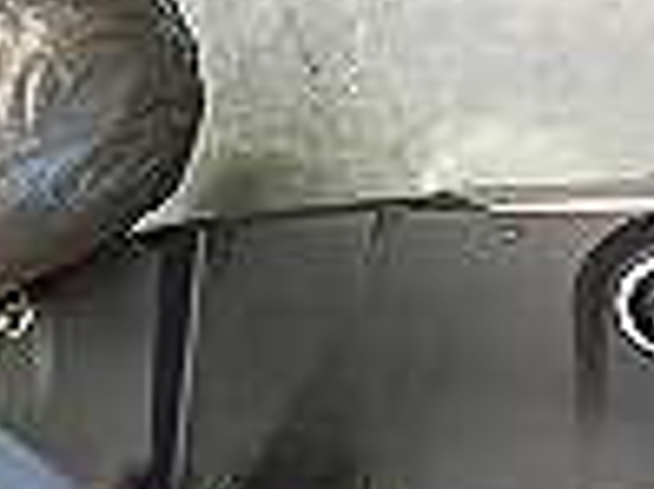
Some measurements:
estimated depth of point (x=432, y=439) - 0.353 m
distance from camera to the bag @ (x=23, y=128) - 0.389 m
camera range to point (x=578, y=280) - 0.319 m
measured distance the bag @ (x=23, y=128) to point (x=208, y=201) - 0.392 m
depth at point (x=221, y=287) - 0.501 m
point (x=29, y=472) camera depth - 0.276 m
depth of point (x=584, y=161) - 0.565 m
